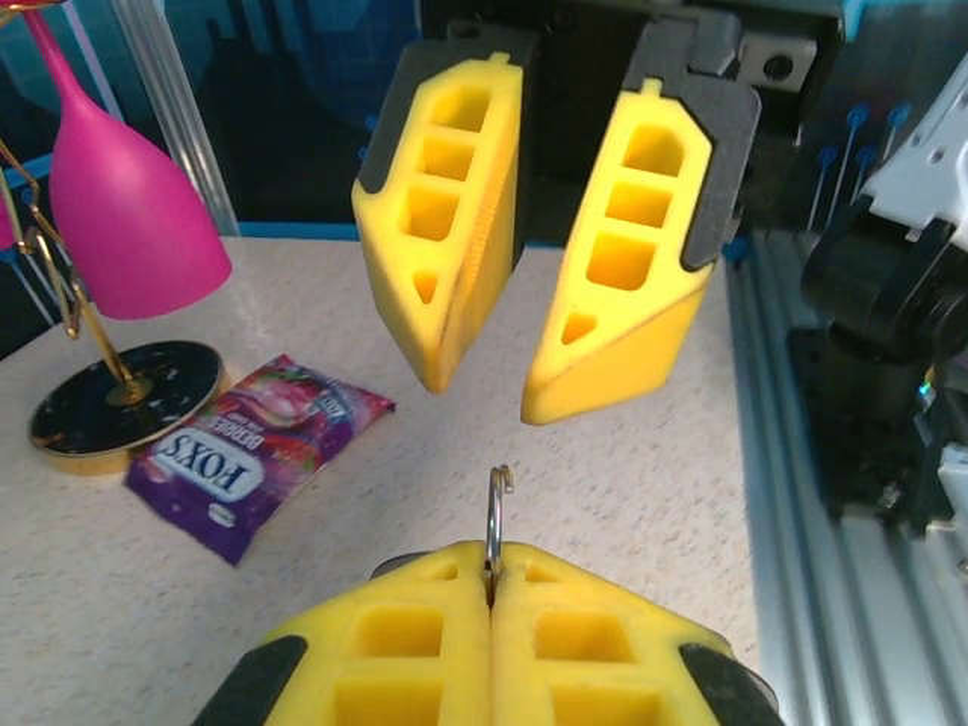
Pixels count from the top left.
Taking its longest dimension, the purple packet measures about 153 mm.
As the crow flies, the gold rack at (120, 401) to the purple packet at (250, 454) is 165 mm.
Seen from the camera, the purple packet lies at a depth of 407 mm.
